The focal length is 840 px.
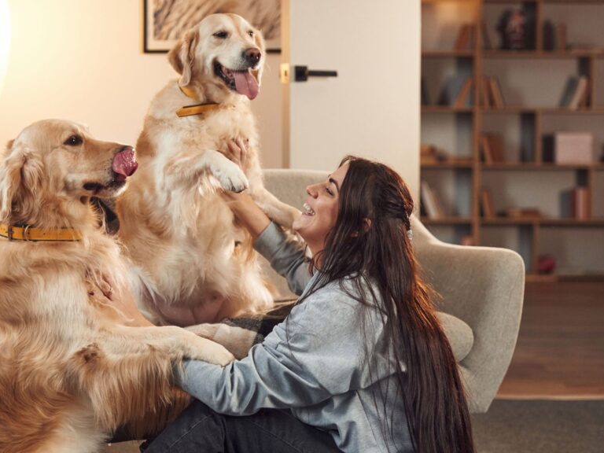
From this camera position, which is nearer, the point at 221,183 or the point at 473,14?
the point at 221,183

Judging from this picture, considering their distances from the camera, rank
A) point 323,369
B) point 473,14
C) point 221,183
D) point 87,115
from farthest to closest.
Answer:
point 473,14, point 87,115, point 221,183, point 323,369

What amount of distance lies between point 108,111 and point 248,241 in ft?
10.1

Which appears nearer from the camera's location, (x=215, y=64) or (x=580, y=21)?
(x=215, y=64)

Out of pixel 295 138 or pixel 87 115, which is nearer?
pixel 295 138

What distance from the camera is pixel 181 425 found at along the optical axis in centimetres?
164

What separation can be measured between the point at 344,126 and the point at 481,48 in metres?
2.96

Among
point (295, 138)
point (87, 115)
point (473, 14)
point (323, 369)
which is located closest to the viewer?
point (323, 369)

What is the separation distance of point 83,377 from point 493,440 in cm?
171

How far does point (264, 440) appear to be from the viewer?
1.65 m

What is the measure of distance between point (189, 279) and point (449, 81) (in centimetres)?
514

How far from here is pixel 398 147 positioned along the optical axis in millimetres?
4371

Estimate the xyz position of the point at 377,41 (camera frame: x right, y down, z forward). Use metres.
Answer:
(0.38, -0.94, 4.30)

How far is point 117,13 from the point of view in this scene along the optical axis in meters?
5.00

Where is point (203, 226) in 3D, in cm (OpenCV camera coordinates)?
(-24, 0, 207)

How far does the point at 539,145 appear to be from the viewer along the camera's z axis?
6.95m

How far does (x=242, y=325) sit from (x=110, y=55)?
134 inches

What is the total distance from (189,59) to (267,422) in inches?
35.5

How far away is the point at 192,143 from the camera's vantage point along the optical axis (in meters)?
2.02

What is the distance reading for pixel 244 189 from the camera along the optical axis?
1.91 metres

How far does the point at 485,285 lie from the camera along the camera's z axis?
2482 mm

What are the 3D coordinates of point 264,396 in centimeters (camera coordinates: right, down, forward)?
(-7, 32, 157)

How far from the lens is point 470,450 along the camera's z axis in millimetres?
1711
